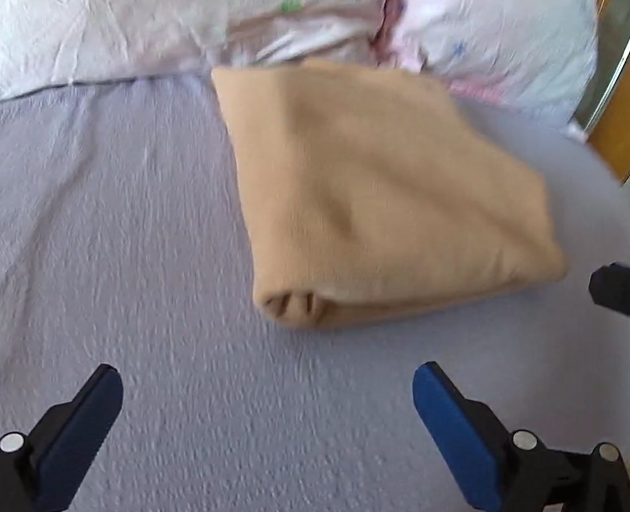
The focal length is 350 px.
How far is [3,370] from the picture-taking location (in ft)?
0.343

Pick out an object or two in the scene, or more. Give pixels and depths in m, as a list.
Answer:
- pale lilac crinkled bedsheet (40, 239): 0.152 m

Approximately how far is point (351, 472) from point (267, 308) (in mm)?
77

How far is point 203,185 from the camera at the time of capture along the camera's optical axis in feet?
0.660

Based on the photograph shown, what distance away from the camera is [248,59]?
1.017 feet

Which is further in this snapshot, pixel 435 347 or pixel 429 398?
pixel 435 347

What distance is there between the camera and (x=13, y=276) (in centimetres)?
13.3

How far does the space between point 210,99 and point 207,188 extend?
118 mm

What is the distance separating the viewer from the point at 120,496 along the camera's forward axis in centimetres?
9.3

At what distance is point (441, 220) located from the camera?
16.4 centimetres

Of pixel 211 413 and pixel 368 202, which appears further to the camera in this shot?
pixel 368 202

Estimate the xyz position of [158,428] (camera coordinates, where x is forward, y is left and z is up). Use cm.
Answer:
(11.5, 5.9, -6.7)

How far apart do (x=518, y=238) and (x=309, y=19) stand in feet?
0.934

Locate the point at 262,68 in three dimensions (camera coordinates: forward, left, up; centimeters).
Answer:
(22.0, 3.3, 13.2)

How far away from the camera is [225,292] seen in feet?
0.519

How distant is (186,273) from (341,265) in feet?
0.245

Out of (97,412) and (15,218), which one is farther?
(15,218)

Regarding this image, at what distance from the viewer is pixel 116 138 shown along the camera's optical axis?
0.712 ft
